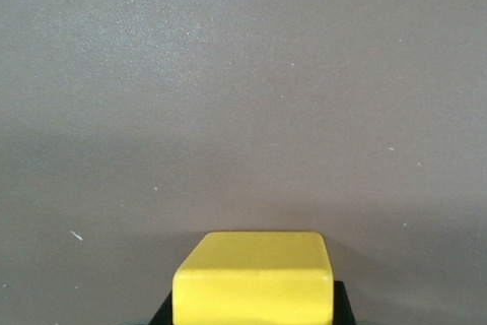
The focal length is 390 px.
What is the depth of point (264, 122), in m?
0.164
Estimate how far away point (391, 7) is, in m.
0.158
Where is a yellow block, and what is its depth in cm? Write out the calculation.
Location: (253, 293)
Edges: (174, 317), (332, 317)
Size in the image = 332 − 174 = 158 px
Actual size ≈ 4.8 cm
Depth = focal length × actual size ÷ size in the image = 390 × 4.8 ÷ 158 = 11.8 cm
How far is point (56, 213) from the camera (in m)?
0.173
